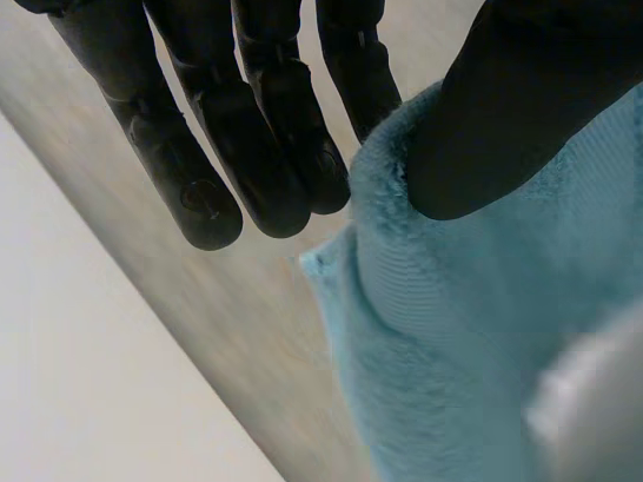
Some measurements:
does the spot at (103, 111) exceed 28cm in distance from the camera
Yes or no?
yes
camera to the spot at (100, 273) distance pls
[cm]
Around 58cm.
I need to know if the spot at (7, 219) is closer than 20cm to the camera. Yes or no?
no
i need the depth for the spot at (139, 204)
[cm]
Roughly 61cm from the viewpoint.
How far does the camera sit from the spot at (111, 335), in cm?
54cm.
